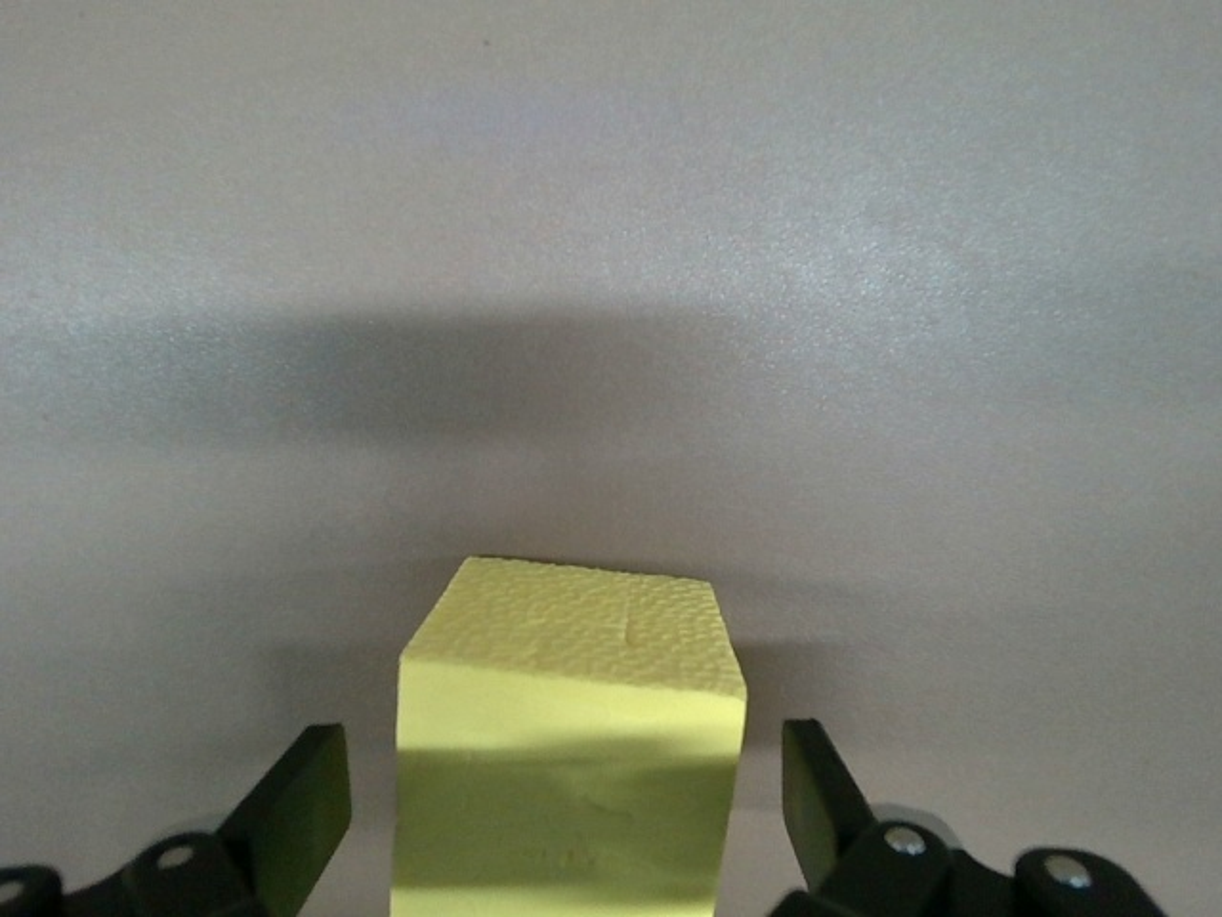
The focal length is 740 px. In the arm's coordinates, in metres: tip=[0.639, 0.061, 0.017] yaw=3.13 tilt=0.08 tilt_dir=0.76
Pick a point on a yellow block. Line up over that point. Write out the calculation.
Yellow block: at (575, 698)
Going straight down, the gripper lands at: (566, 730)
Error right in the image ≈ 0.007 m
Error up in the image ≈ 0.028 m
Image right, in the arm's axes = (cos(yaw), sin(yaw)) = (cos(3.13), sin(3.13)) = (-1.000, 0.012)
Image up, in the arm's axes = (-sin(yaw), cos(yaw)) = (-0.012, -1.000)
Move = error right * image right + error up * image up = 0.007 * (-1.000, 0.012) + 0.028 * (-0.012, -1.000) = (-0.007, -0.028) m
Goal = tip + move = (0.639, 0.061) + (-0.007, -0.028) = (0.632, 0.033) m
Distance to move = sqrt((-0.007)^2 + (-0.028)^2) = 0.029 m
Lined up already (within 0.02 m)? 0.029 >= 0.02, so no
